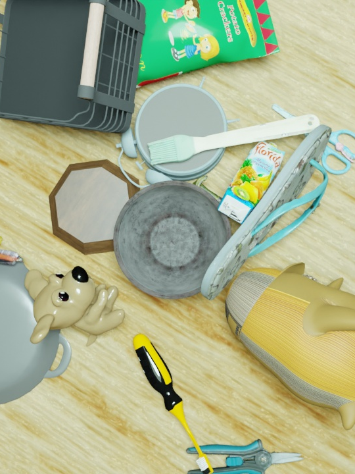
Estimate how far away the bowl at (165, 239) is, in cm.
76.9
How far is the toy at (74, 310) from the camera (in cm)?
75.8
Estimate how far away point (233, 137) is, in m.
0.75
